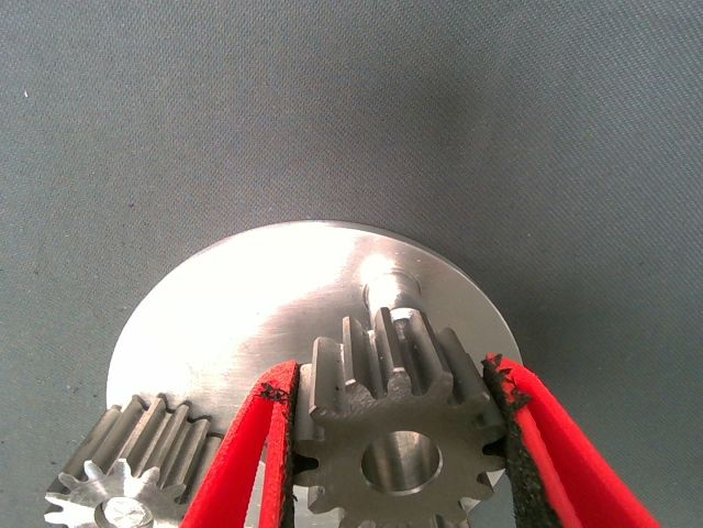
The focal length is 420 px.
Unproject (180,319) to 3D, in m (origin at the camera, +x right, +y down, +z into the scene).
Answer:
(-0.054, 0.019, 0.128)

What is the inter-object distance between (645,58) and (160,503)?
0.181 metres

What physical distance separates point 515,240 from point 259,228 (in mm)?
78

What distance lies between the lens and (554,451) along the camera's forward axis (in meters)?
0.068

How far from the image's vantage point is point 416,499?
0.083 meters

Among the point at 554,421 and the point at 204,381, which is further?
the point at 204,381

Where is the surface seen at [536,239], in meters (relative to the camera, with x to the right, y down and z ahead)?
(0.055, -0.006, 0.130)

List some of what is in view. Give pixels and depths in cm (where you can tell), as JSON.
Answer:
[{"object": "smaller gear", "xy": [390, 435]}, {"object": "round polished metal plate", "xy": [231, 330], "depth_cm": 12.9}, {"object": "short steel post", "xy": [387, 289], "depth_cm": 11.9}]

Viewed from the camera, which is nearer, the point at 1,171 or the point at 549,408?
the point at 549,408

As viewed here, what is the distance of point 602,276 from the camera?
13.5 cm

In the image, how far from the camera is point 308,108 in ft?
0.377

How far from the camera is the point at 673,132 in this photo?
0.396 feet

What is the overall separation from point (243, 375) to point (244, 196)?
5.7 centimetres

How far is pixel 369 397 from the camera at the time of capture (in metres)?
0.074

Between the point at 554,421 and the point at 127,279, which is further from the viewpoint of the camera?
the point at 127,279

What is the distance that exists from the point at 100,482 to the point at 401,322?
0.092 metres

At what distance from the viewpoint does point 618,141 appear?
0.397 feet

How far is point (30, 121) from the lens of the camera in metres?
0.111
